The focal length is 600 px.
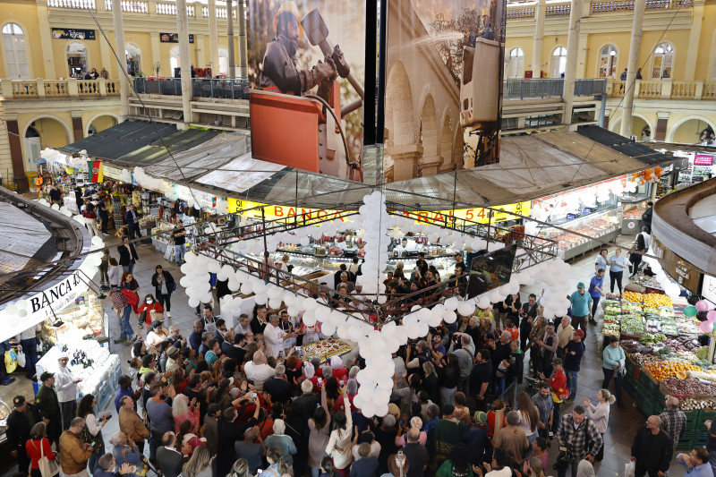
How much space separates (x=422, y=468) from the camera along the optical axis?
675cm

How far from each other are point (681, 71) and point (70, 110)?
92.4 ft

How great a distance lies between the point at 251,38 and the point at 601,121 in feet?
53.8

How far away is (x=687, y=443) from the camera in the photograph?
8.51 m

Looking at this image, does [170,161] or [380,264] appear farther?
[170,161]

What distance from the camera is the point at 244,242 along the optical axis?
10.5 m

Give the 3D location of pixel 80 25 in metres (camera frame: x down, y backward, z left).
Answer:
(-10.48, -29.73, 13.67)

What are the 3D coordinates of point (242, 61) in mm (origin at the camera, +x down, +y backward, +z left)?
(-7556, -25781, 4904)

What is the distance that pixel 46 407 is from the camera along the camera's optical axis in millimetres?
8000

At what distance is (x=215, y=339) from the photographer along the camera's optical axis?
9.29 m

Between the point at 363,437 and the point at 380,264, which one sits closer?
the point at 363,437

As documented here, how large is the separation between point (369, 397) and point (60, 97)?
26.1 metres

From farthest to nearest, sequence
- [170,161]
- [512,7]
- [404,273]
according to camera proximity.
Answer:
[512,7] > [170,161] > [404,273]

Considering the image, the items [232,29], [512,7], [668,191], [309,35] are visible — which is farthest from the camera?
[512,7]

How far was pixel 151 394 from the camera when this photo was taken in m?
7.62

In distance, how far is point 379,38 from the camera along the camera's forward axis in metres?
8.02

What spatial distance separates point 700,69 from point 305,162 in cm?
2486

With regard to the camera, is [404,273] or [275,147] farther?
[404,273]

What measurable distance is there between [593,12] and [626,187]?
52.8 ft

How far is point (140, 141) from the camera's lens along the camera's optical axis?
1995cm

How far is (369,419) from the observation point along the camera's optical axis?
24.8ft

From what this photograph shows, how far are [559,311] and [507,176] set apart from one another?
20.3 feet

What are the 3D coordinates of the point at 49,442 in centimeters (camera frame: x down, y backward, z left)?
(262, -777, 396)
